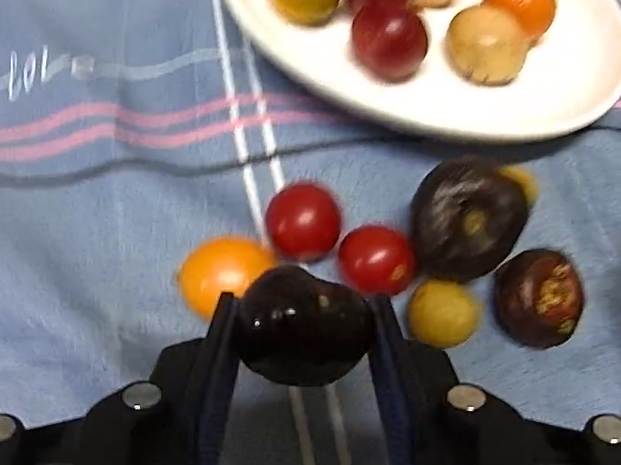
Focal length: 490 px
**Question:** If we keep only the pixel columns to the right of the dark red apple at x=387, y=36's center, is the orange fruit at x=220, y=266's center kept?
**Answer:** no

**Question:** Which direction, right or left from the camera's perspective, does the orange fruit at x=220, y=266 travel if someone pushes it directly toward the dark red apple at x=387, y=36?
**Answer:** right

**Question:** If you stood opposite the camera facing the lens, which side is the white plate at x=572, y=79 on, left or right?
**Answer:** left

